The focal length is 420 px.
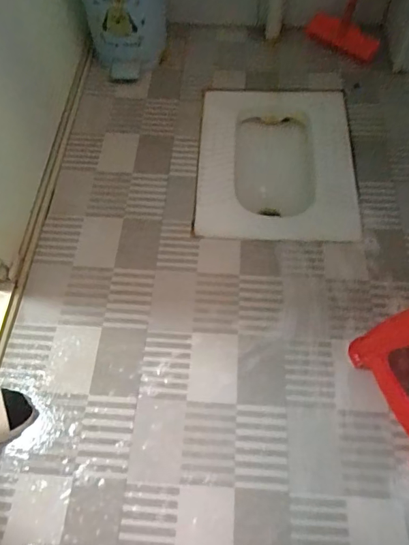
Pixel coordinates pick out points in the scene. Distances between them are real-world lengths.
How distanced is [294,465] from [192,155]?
0.836 m

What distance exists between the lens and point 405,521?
2.431ft

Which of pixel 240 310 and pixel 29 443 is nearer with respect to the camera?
pixel 29 443

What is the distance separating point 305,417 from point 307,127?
2.814 feet

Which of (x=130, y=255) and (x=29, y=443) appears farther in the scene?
(x=130, y=255)

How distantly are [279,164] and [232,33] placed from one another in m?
0.490

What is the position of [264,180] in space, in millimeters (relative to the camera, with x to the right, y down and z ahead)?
(194, -301, 1375)

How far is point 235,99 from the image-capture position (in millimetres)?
1298

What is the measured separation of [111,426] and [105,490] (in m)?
0.112

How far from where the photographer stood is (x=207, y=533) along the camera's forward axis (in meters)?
0.741

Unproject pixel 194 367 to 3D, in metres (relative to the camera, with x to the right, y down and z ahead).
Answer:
(-0.021, 0.199, 0.884)

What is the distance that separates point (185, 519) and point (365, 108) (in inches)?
45.81

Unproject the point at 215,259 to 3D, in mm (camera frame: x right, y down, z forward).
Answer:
(27, -31, 1025)

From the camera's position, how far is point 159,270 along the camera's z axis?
1.007m

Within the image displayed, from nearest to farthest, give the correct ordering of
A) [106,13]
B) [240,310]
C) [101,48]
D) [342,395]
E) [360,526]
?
[360,526] → [342,395] → [240,310] → [106,13] → [101,48]

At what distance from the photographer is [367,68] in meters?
1.351

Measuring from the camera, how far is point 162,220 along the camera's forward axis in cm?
108.9

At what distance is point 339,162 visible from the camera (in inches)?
46.29

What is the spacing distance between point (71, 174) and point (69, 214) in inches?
5.57

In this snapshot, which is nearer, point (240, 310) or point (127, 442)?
point (127, 442)

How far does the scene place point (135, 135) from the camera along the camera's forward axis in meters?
1.241

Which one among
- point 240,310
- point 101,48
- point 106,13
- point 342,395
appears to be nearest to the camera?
point 342,395

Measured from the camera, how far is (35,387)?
2.840 feet
